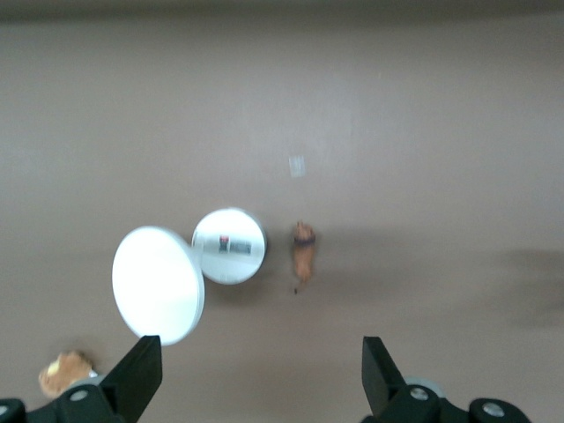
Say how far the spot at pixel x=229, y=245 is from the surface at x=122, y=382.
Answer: 0.436 m
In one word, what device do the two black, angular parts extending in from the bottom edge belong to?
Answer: Gripper
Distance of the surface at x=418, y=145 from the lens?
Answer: 0.552 m
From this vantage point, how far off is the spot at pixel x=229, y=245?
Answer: 0.549 m
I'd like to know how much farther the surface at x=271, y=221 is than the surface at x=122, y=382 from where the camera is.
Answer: 0.457 m
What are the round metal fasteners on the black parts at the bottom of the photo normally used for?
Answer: They are normally used to hold parts together.
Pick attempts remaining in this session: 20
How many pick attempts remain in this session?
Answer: There are 20 pick attempts remaining in this session.
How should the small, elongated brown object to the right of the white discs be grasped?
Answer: Gently, across its narrow width.
